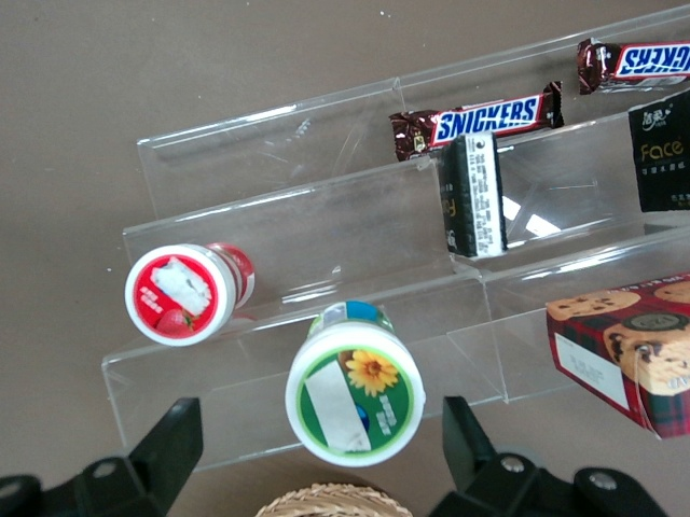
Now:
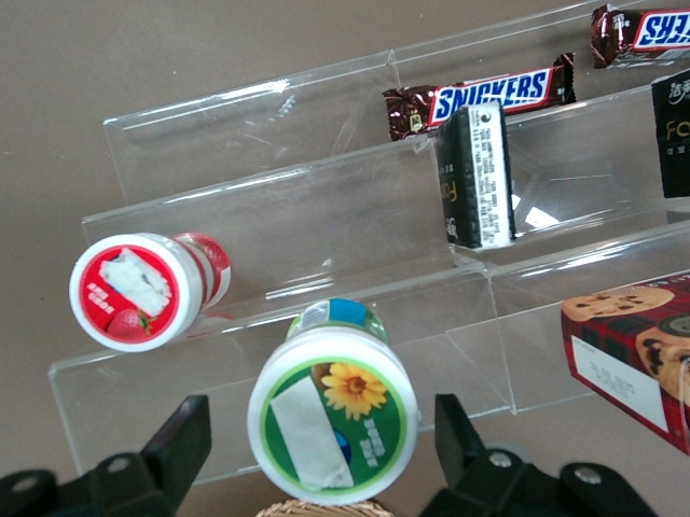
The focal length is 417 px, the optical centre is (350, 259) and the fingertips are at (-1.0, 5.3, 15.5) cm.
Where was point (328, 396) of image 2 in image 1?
[351, 377]
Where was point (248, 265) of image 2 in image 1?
[270, 272]
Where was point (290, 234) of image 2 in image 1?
[307, 244]
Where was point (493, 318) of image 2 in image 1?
[489, 320]
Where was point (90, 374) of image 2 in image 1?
[137, 366]
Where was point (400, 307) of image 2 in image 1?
[406, 308]
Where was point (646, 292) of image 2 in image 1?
[618, 295]
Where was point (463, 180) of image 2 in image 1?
[461, 198]
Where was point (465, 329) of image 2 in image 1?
[464, 330]
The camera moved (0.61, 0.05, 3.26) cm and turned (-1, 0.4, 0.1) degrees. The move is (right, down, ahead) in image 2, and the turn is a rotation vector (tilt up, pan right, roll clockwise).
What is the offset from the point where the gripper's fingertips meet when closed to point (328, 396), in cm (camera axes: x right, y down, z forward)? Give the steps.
Match in image 1: (351, 377)
Lens distortion: small
Without the rotation = (351, 377) rotated by (1, -0.4, -0.1) degrees = (348, 369)
Shift in y = 369 - 396 = -27 px
Pixels from centre = 369 - 259 = 110 px
Depth = (focal length × move down - pixels from centre × move ahead) / shift = (417 × 0.05 - 110 × 3.26) / (-27) = (20.85 - 358.6) / (-27) = -337.75 / (-27) = 12.5 cm
Right of the camera = (x - centre x) × depth / focal length = (328 - 350) × 12.5 / 417 = -0.7 cm
Down from the camera = (y - centre y) × depth / focal length = (396 - 259) × 12.5 / 417 = 4.1 cm
From the fingertips = (right, down, depth) - fingertips = (-0.7, 4.1, 12.5) - (-1.0, 5.3, 15.5) = (0.3, -1.2, -3.0) cm
Is that point where the fingertips would close? maybe
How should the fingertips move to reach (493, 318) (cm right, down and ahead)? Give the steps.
Match in image 1: (489, 320)
Lens distortion: small
Without the rotation = (489, 320) rotated by (1, -0.4, -0.1) degrees = (486, 312)
Shift in x = 486 - 493 = -7 px, too small to triangulate
Depth ≈ 21.6 cm
Right of the camera = (x - centre x) × depth / focal length = (493 - 350) × 21.6 / 417 = 7.4 cm
Down from the camera = (y - centre y) × depth / focal length = (318 - 259) × 21.6 / 417 = 3.1 cm
From the fingertips = (right, down, depth) - fingertips = (7.4, 3.1, 21.6) - (-1.0, 5.3, 15.5) = (8.4, -2.2, 6.1) cm
Is that point where the fingertips would close? no
